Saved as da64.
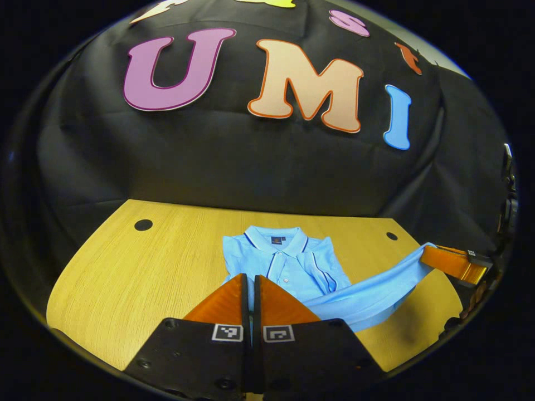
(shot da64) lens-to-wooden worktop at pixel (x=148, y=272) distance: 26.6 cm
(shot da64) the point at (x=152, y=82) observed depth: 27.4 cm
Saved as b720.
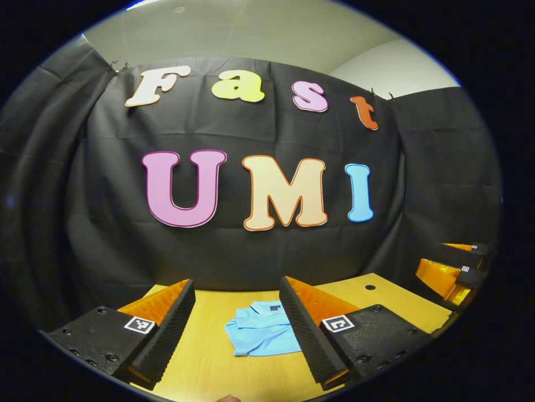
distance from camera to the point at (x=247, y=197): 61.4 cm
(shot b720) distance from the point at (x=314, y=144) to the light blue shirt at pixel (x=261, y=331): 77.2 cm
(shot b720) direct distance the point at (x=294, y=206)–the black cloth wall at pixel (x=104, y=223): 75.7 cm
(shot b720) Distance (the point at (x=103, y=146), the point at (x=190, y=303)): 79.0 cm
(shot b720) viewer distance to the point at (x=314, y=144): 68.6 cm
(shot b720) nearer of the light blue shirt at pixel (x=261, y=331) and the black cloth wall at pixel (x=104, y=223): the light blue shirt
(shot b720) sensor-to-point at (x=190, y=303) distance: 10.7 cm
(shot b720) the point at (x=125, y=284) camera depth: 48.8 cm
